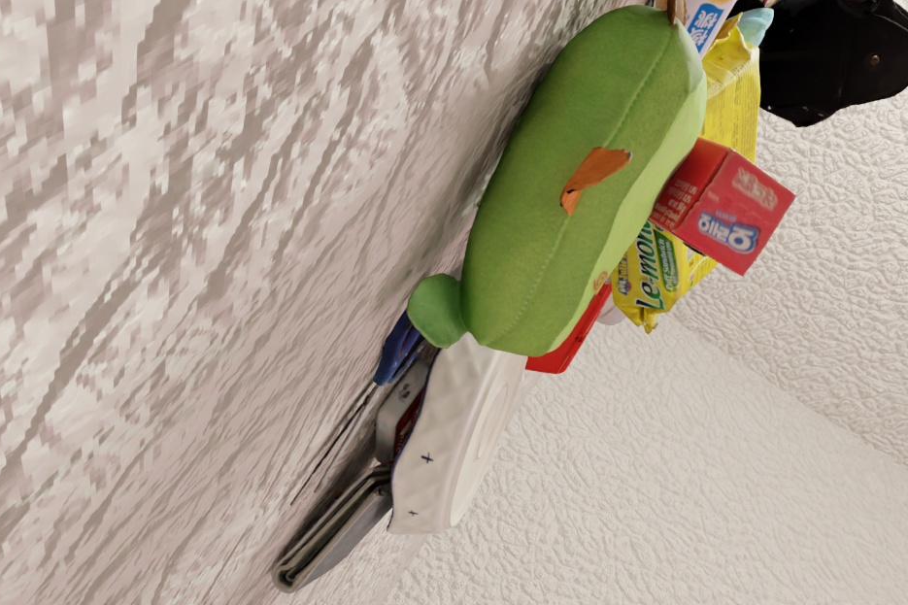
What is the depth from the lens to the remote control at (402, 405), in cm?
68.4
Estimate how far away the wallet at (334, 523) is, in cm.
67.2
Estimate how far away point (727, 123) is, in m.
0.73
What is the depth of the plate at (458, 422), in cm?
68.9
